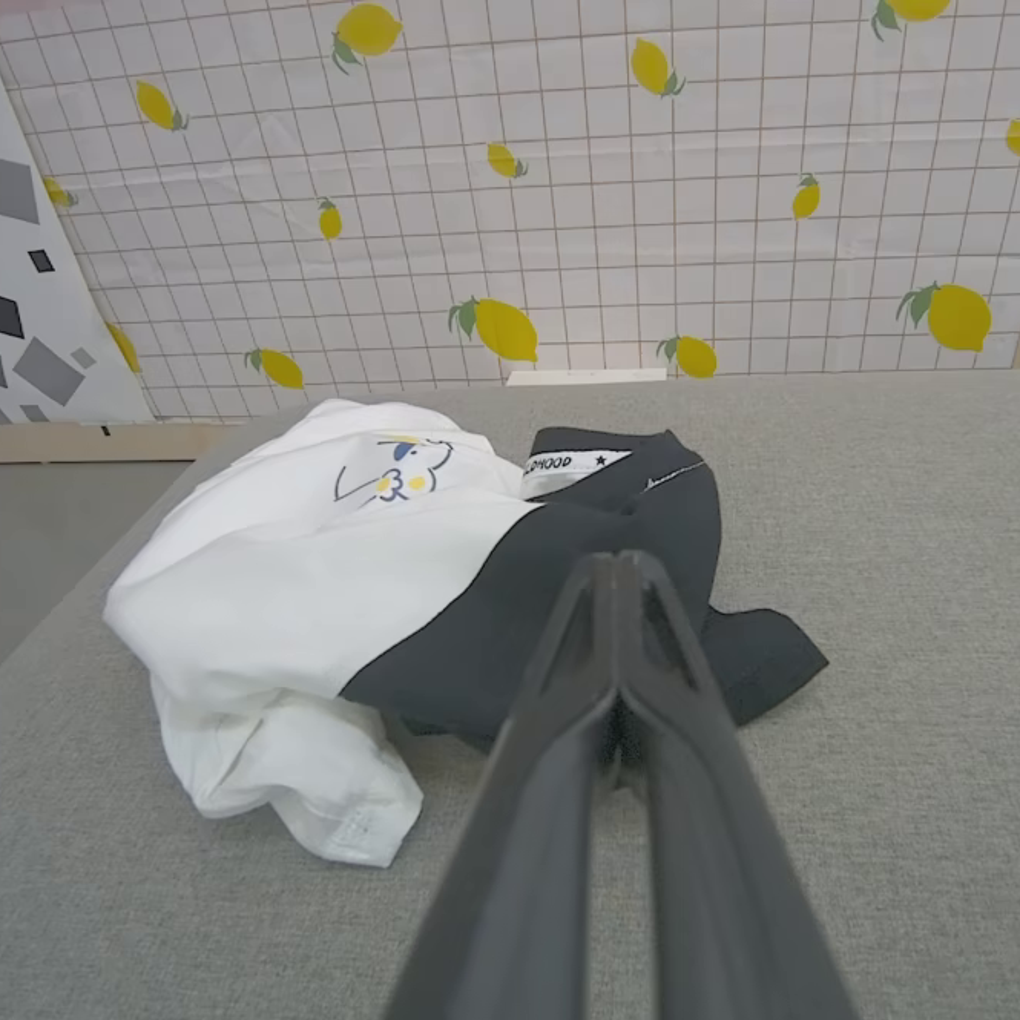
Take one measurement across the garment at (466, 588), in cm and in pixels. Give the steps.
Actual span ≈ 21.0 cm
Edge pixels: (158, 713), (715, 488)
Span in the image = √((715 − 158)² + (713 − 488)²) = 601 px
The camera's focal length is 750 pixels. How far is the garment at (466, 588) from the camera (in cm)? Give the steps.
Distance from the camera = focal length × actual span ÷ span in the image = 750 × 21.0 ÷ 601 = 26.2 cm
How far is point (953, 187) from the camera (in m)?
0.861
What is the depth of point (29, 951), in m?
0.229
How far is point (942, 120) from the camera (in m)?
0.821
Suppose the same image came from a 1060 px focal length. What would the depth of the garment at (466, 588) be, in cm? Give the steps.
Distance from the camera = focal length × actual span ÷ span in the image = 1060 × 21.0 ÷ 601 = 37.0 cm
